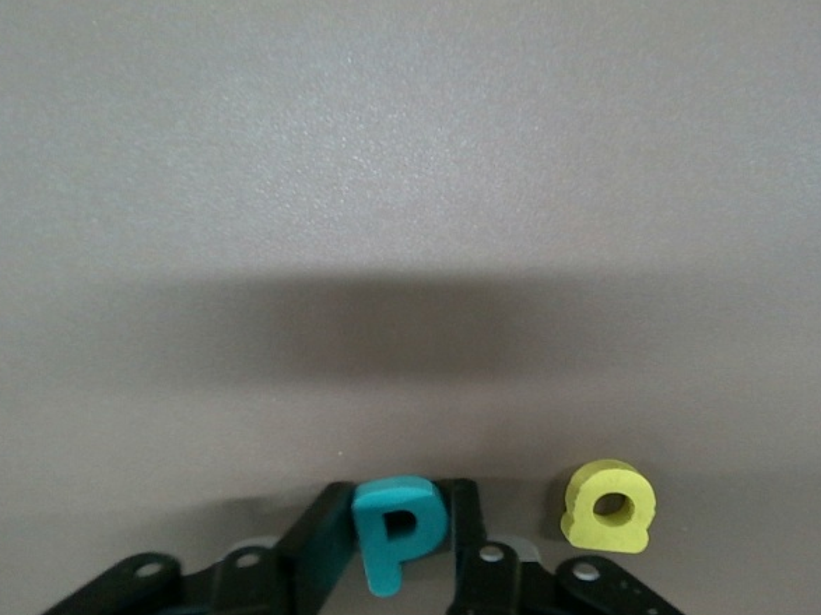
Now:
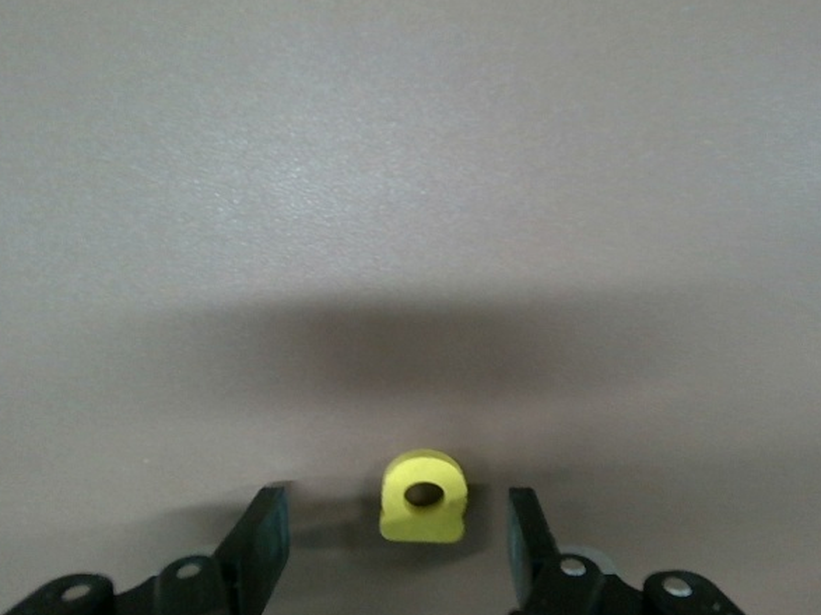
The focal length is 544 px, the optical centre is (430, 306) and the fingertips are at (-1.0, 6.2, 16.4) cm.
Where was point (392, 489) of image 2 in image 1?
[585, 499]
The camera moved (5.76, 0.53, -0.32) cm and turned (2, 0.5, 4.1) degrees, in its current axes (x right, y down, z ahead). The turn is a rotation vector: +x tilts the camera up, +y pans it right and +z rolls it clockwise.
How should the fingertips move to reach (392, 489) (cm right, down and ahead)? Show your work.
In image 1: (585, 499)
Lens distortion: small
Without the rotation = (585, 499) rotated by (-2, -0.5, -4.1) degrees = (596, 509)
Disparity in x = 596 − 392 = 204 px
Pixels from centre = 596 − 430 = 166 px
Depth = (focal length × move right − pixels from centre × move ahead) ÷ disparity = (544 × 5.76 − 166 × (-0.32)) ÷ 204 = (3133.44 − (-53.12)) ÷ 204 = 3186.56 ÷ 204 = 15.6 cm
Right of the camera = (x − centre x) × depth ÷ focal length = (392 − 430) × 15.6 ÷ 544 = -1.1 cm
Down from the camera = (y − centre y) × depth ÷ focal length = (489 − 306) × 15.6 ÷ 544 = 5.2 cm
Offset = (right, down, depth) − fingertips = (-1.1, 5.2, 15.6) − (-1.0, 6.2, 16.4) = (-0.1, -1.0, -0.8) cm
Is that point where the fingertips would close? maybe
